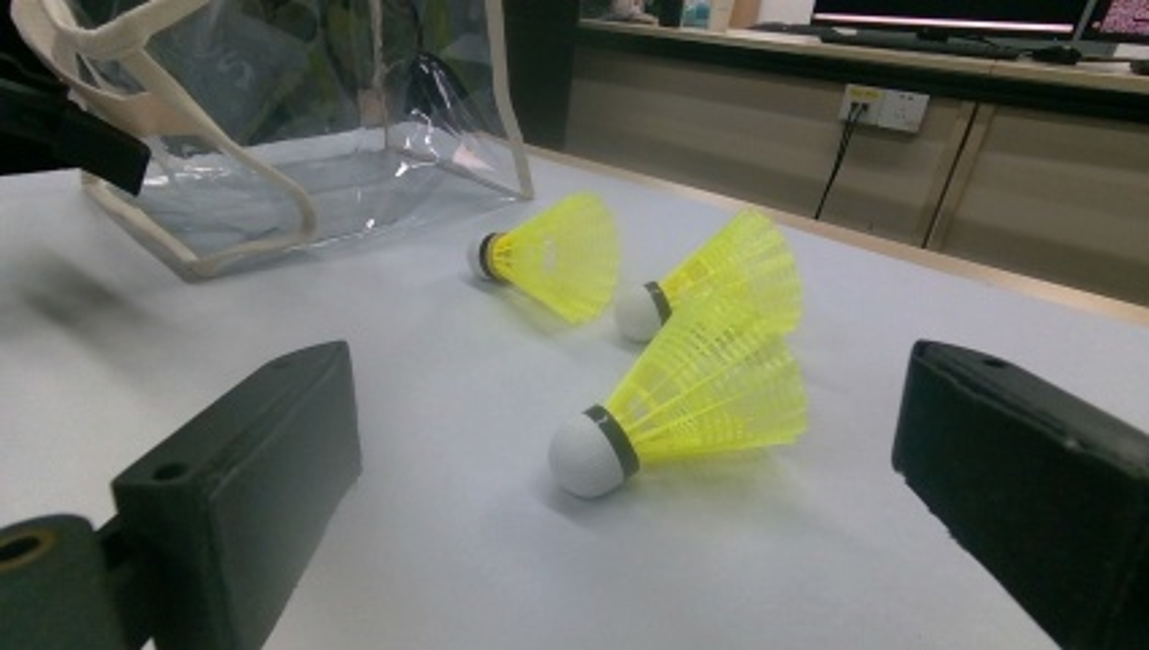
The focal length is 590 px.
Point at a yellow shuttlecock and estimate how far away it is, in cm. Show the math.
Location: (556, 255)
Edge pixels: (532, 220), (580, 320)
Apparent size = √((580 - 532)² + (320 - 220)²) = 111 px
Actual size ≈ 5.7 cm
Depth = focal length · actual size / apparent size = 590 · 5.7 / 111 = 30.3 cm
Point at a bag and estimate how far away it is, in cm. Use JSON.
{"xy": [264, 69], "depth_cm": 29.5}
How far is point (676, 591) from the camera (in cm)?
16.7
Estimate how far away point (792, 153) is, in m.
1.45
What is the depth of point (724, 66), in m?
1.48
